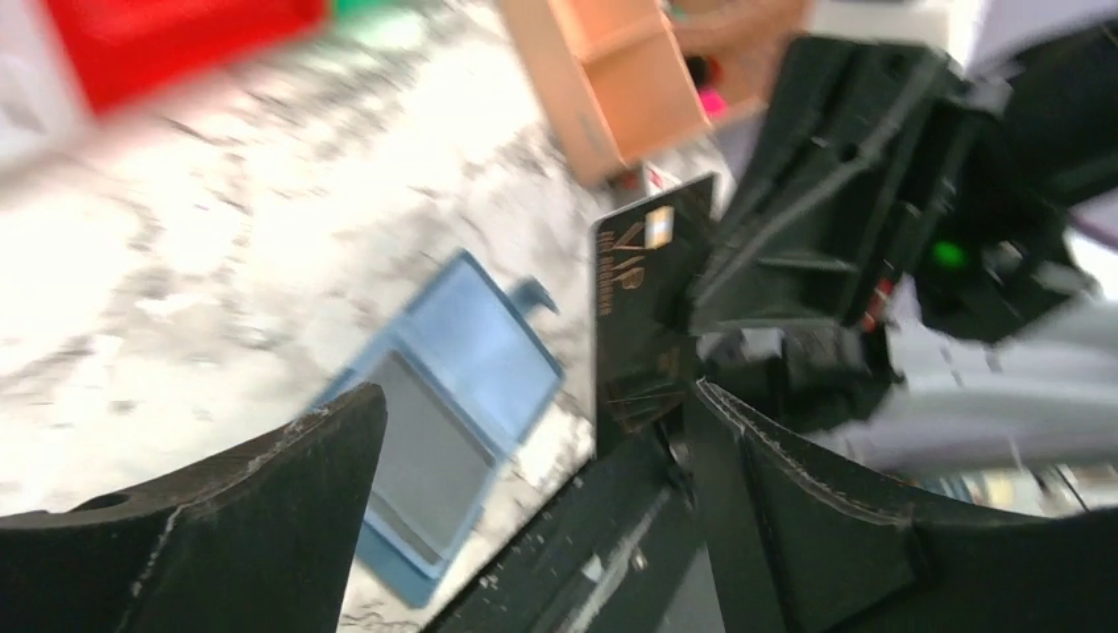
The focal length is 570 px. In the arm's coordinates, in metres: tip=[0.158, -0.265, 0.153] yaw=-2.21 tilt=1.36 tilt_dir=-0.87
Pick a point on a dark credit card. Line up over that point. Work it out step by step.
Dark credit card: pixel (654, 236)
Where the gripper would land: (299, 456)
Gap right in the picture ~ 0.017 m
Gap up in the picture ~ 0.043 m
Picture right, in the arm's axes = (cos(yaw), sin(yaw)) = (cos(-2.21), sin(-2.21)) = (-0.597, -0.803)
Picture up, in the arm's axes = (-sin(yaw), cos(yaw)) = (0.803, -0.597)
Move = gap right * picture right + gap up * picture up = 0.017 * (-0.597, -0.803) + 0.043 * (0.803, -0.597) = (0.024, -0.039) m
Goal = tip + move = (0.158, -0.265) + (0.024, -0.039) = (0.182, -0.304) m
Distance to move = sqrt(0.024**2 + (-0.039)**2) = 0.046 m
Lined up before the move (within 0.02 m)? 0.046 >= 0.02, so no
